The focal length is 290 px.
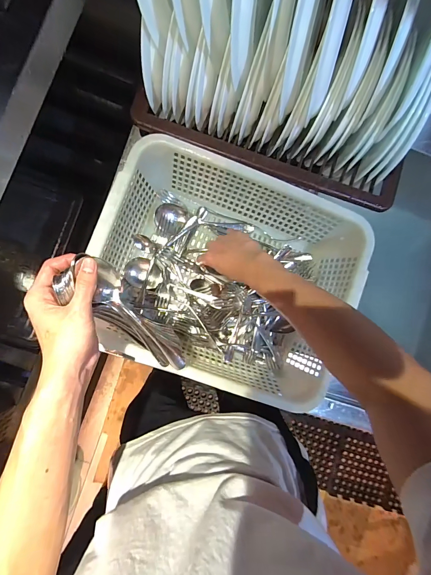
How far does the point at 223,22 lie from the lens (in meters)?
0.38

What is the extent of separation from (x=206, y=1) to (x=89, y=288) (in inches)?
14.53

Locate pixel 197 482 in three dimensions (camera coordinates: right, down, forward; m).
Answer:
(-0.021, 0.234, 0.352)

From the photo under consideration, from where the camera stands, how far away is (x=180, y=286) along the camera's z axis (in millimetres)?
565

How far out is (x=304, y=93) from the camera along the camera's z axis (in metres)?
0.41

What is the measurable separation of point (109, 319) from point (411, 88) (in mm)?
511

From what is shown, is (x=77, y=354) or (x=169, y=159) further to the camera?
(x=169, y=159)

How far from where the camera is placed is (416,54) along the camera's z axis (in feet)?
1.22

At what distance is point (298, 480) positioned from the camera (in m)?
0.41

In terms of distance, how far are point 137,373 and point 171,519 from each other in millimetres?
1088

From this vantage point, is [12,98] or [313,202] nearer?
[12,98]

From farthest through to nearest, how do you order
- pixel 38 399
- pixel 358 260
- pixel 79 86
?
pixel 79 86, pixel 358 260, pixel 38 399

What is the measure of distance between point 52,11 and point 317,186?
0.41 meters

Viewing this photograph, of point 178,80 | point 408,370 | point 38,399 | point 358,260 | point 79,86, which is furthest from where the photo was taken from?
point 79,86

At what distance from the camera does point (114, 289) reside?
339 mm

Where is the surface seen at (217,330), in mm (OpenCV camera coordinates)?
(4, 84, 569)

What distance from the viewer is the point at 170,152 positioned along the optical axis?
19.21 inches

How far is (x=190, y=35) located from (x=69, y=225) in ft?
1.44

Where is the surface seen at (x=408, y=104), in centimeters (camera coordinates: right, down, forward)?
(27.2, -25.7, 41.2)

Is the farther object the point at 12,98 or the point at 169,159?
the point at 169,159

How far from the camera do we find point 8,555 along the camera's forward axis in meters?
0.25

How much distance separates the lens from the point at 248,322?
0.57m

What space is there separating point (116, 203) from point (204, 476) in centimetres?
40.4
